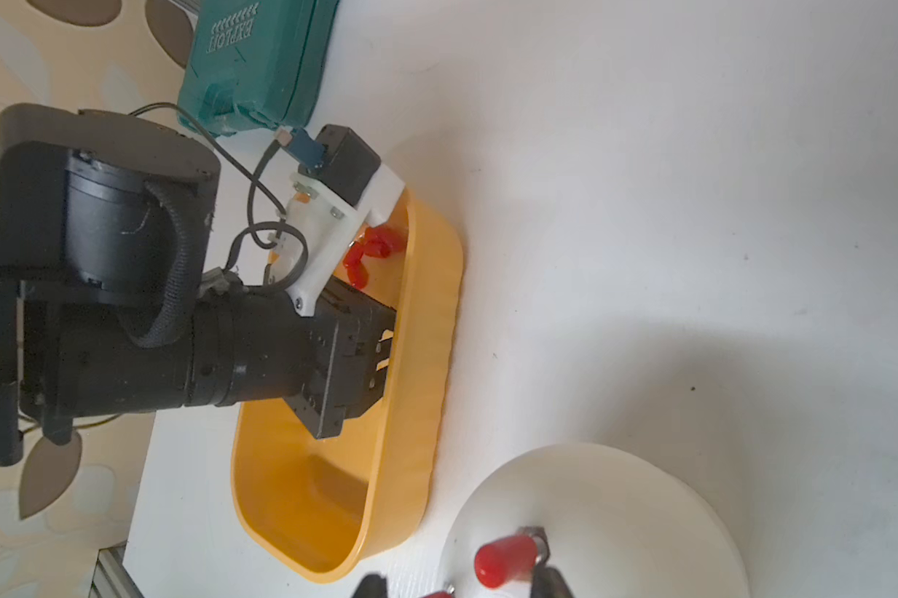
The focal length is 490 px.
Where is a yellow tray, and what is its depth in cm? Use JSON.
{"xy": [330, 498], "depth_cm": 39.7}
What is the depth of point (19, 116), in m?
0.186
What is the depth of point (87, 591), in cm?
69.4
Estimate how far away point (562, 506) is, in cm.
16.8
